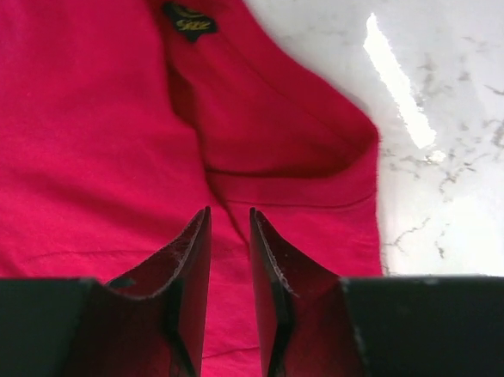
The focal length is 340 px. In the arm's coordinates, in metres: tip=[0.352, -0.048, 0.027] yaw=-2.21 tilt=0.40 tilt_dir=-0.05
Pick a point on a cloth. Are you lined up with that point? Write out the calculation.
Cloth: pixel (64, 118)
Going straight down, the gripper lands at: (235, 201)
Offset right in the picture ≈ -0.077 m
Offset up in the picture ≈ 0.038 m
Picture right, in the arm's axes = (cos(yaw), sin(yaw)) = (cos(-2.21), sin(-2.21)) = (-0.597, -0.803)
Picture up, in the arm's axes = (-sin(yaw), cos(yaw)) = (0.803, -0.597)
Move = offset right · picture right + offset up · picture up = -0.077 · (-0.597, -0.803) + 0.038 · (0.803, -0.597) = (0.076, 0.039) m
New position = tip + move = (0.352, -0.048) + (0.076, 0.039) = (0.428, -0.009) m
Length of the move = √(0.076² + 0.039²) = 0.085 m
Lined up (within 0.02 m)? 0.085 ≥ 0.02, so no
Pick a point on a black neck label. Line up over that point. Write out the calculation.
Black neck label: pixel (190, 23)
Going straight down, the gripper lands at: (235, 201)
Offset right in the picture ≈ -0.016 m
Offset up in the picture ≈ 0.078 m
Picture right, in the arm's axes = (cos(yaw), sin(yaw)) = (cos(-2.21), sin(-2.21)) = (-0.597, -0.803)
Picture up, in the arm's axes = (-sin(yaw), cos(yaw)) = (0.803, -0.597)
Move = offset right · picture right + offset up · picture up = -0.016 · (-0.597, -0.803) + 0.078 · (0.803, -0.597) = (0.072, -0.034) m
New position = tip + move = (0.352, -0.048) + (0.072, -0.034) = (0.424, -0.082) m
Length of the move = √(0.072² + (-0.034)²) = 0.080 m
Lined up already (within 0.02 m)? 0.080 ≥ 0.02, so no
